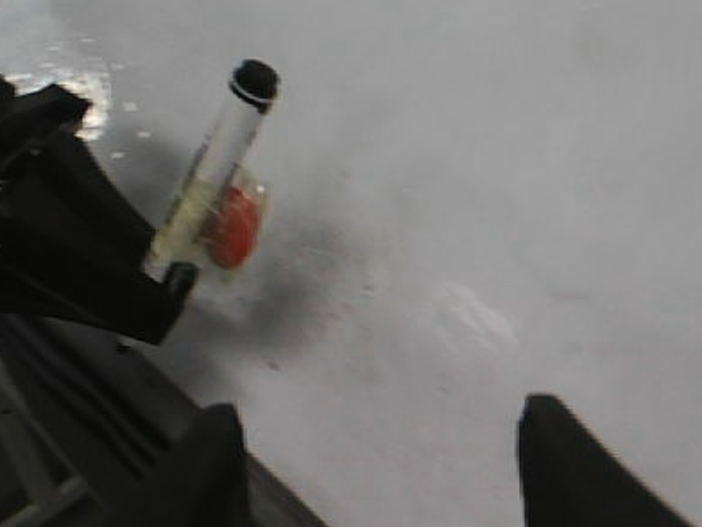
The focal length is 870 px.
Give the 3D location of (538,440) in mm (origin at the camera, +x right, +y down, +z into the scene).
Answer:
(21, 20, 99)

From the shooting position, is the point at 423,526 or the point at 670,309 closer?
the point at 670,309

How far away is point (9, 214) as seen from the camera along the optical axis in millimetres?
289

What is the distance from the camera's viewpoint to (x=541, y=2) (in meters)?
0.31

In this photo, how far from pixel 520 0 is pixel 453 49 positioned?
0.03 meters

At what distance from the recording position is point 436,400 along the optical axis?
1.055ft

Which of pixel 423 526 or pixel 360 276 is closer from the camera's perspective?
pixel 423 526

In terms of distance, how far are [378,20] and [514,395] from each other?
0.17m

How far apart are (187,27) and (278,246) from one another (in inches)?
5.47

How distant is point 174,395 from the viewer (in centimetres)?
40.5

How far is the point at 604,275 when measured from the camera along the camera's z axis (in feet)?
0.94

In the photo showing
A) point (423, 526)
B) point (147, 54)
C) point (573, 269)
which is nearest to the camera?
point (573, 269)

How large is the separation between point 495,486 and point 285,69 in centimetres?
20.5

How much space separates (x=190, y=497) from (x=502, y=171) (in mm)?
245

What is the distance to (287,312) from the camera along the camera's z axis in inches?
14.66

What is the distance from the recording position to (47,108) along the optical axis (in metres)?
0.33

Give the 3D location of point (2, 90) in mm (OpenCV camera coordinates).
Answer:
(-122, -61, 311)

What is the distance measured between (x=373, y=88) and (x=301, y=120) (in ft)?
0.13

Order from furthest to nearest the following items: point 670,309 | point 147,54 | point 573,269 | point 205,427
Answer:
point 147,54 > point 573,269 > point 670,309 > point 205,427

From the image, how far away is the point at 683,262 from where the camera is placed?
27.1 cm

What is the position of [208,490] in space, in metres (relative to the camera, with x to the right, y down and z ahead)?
(-0.014, 0.023, 0.090)

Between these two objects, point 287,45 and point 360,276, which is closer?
point 360,276

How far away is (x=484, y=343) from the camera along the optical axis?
312 mm
